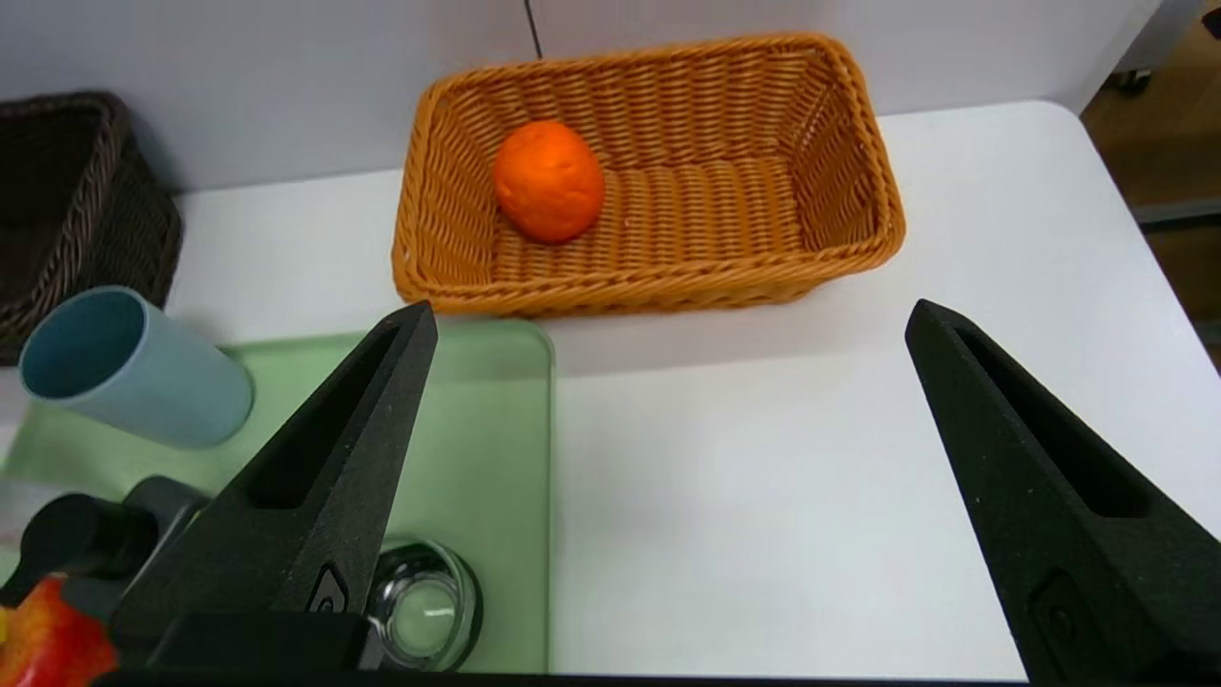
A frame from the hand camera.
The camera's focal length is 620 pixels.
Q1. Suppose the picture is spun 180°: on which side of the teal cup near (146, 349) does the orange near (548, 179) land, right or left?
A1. left

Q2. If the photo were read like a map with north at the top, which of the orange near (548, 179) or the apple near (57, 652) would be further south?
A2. the apple

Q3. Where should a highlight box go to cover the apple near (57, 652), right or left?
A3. left

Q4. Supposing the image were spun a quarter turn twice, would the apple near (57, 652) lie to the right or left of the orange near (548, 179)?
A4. right

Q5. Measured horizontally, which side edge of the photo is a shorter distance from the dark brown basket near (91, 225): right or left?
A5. left

